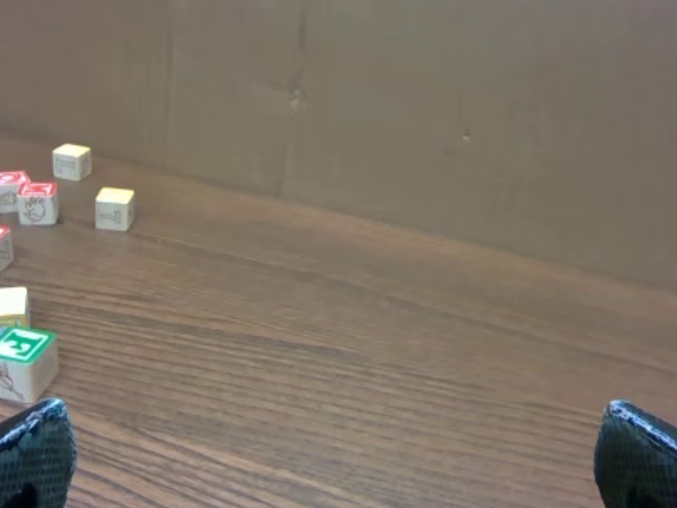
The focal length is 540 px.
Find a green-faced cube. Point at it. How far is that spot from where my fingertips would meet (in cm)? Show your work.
Where the fingertips would meet: at (330, 430), depth: about 9.5 cm
Green-faced cube: at (19, 360), depth: about 30.4 cm
Ahead = object depth - fingertip depth = 30.4 - 9.5 = 20.9 cm
Right of the fingertips: about -17.6 cm
Down from the fingertips: about 3.8 cm
Straight-line distance = sqrt(ahead^2 + right^2 + down^2) = sqrt(20.9^2 + (-17.6)^2 + 3.8^2) = 27.6 cm
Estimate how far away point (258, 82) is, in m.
0.602
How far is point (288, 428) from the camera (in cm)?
33.2
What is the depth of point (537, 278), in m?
0.567
